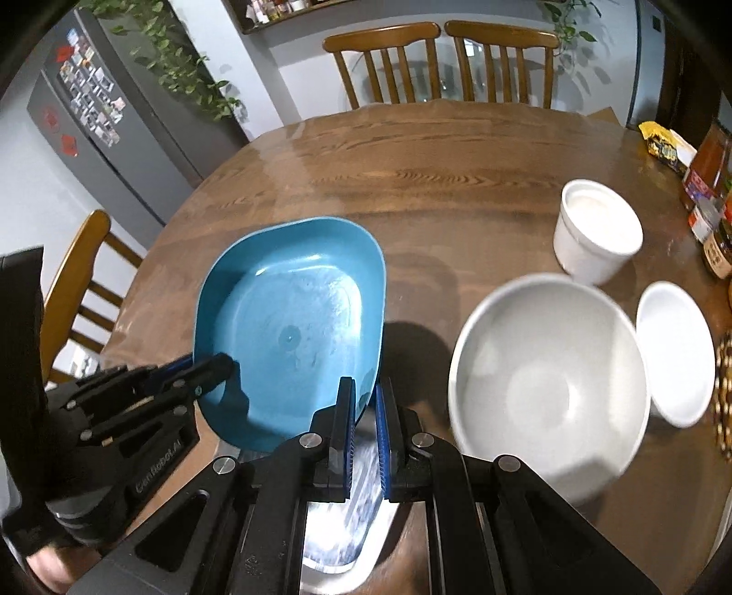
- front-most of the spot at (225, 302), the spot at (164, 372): The spot at (164, 372)
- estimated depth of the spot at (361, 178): 33.5 cm
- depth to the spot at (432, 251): 25.6 cm
